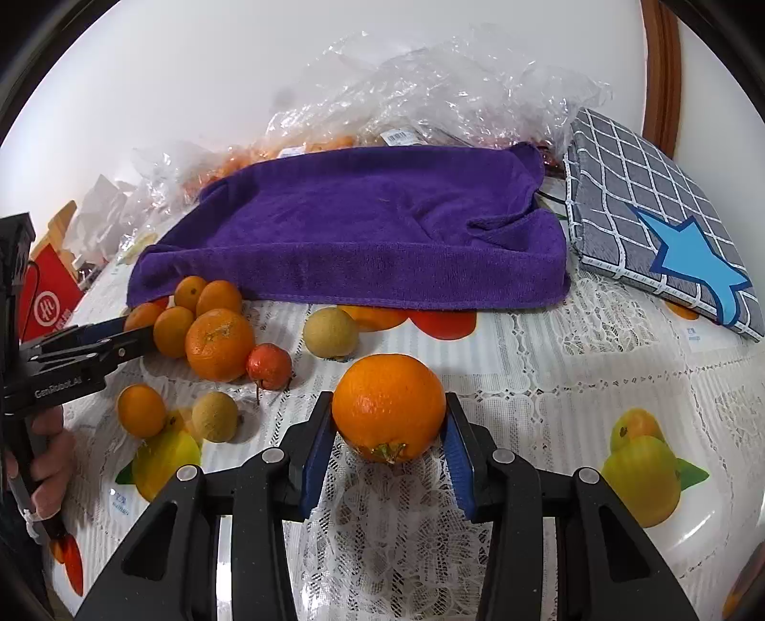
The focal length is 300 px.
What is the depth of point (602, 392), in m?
0.120
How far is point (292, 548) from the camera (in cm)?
9.1
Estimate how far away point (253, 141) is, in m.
0.427
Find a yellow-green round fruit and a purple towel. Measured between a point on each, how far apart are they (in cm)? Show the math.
Yellow-green round fruit: at (330, 330), depth ≈ 14.2 cm
Purple towel: at (402, 227), depth ≈ 22.3 cm
Offset in the image plane ≈ 8.9 cm
Depth offset = 22.3 − 14.2 = 8.1 cm
Distance = √(offset in the image plane² + depth offset²) = √(8.9² + 8.1²) = 12.0 cm
